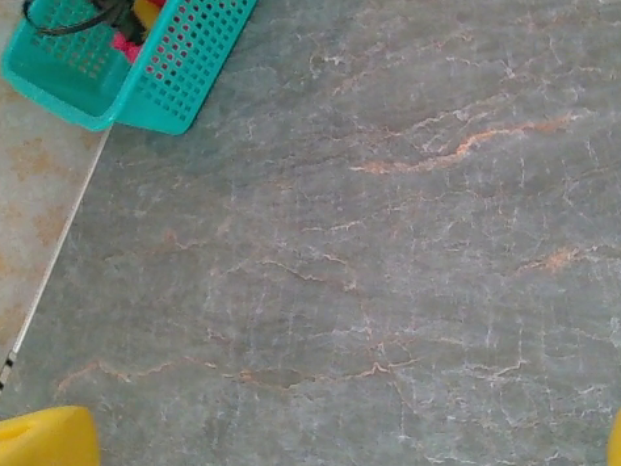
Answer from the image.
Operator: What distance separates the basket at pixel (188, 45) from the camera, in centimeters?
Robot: That's 50.8 cm.
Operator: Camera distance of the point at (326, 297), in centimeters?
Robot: Somewhere near 42.3 cm.
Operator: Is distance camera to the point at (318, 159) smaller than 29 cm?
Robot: Nope
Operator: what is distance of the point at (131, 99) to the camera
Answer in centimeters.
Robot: Estimated at 47.9 cm.
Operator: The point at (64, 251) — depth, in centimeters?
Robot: I'd say 63.7 cm.
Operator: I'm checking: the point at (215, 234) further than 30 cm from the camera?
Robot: Yep
